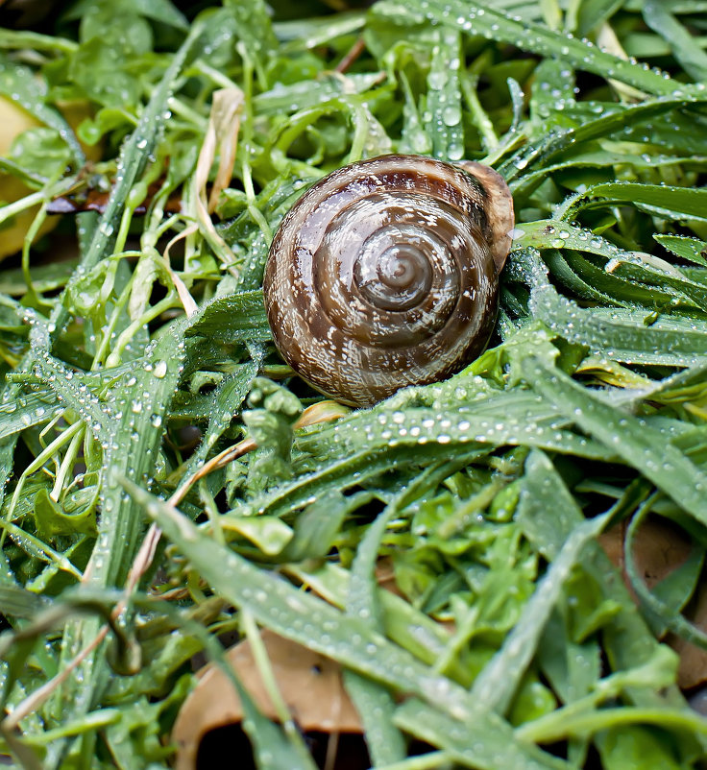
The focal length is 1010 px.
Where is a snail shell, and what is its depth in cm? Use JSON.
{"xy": [388, 274], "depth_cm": 11.1}
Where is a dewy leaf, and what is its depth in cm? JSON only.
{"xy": [334, 634], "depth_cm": 9.3}
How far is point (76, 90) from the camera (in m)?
0.153
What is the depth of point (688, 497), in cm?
9.9
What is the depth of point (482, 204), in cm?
12.1
